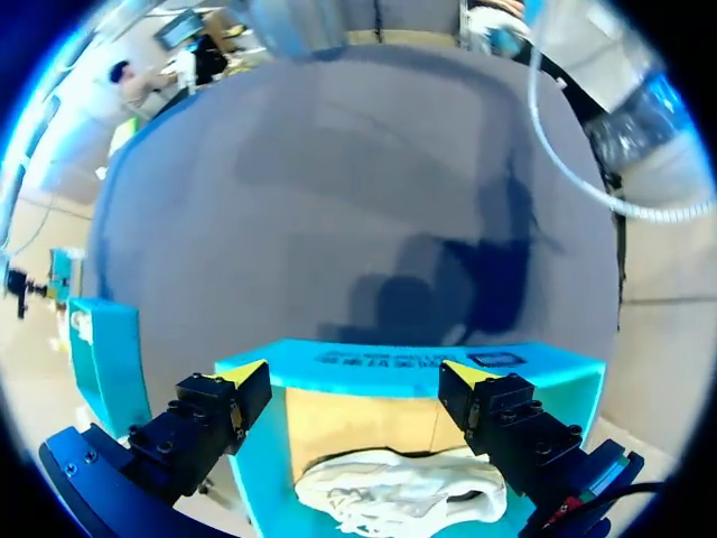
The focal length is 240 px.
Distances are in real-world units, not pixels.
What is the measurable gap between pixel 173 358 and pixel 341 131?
514 mm

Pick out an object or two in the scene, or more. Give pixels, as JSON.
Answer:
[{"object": "sneaker", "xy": [391, 491]}]

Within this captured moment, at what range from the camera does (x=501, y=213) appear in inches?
11.12

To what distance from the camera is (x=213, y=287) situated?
33.5cm

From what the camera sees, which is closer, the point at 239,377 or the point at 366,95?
the point at 239,377

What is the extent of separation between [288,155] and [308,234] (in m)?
0.149

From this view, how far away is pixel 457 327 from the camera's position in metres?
0.277

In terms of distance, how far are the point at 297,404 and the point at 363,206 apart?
0.948 feet

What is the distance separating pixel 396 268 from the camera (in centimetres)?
29.7

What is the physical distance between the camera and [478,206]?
0.289 meters

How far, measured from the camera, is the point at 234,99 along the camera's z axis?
0.391m

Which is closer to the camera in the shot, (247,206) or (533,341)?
(533,341)

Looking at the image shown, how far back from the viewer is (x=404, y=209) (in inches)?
11.93

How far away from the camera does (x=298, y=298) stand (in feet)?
1.020

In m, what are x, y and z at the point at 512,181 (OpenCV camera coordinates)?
(0.238, -0.143, 0.284)

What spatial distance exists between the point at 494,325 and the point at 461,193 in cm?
18.6

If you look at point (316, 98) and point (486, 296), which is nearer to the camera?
point (486, 296)

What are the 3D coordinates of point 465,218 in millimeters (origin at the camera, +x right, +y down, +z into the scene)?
(147, -76, 290)
